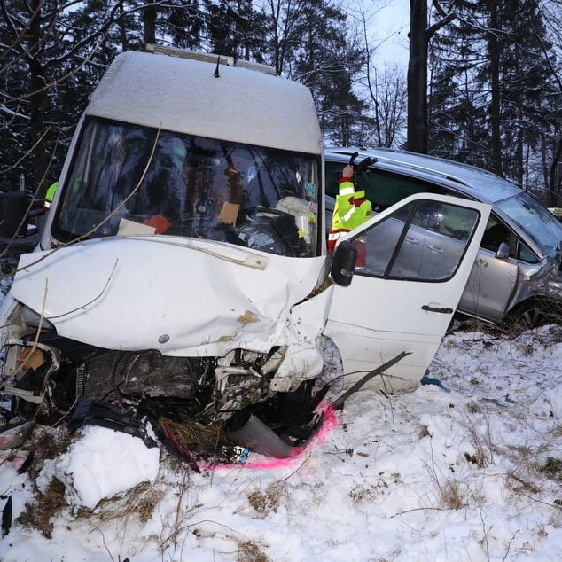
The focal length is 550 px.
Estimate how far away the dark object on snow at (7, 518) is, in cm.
289.8
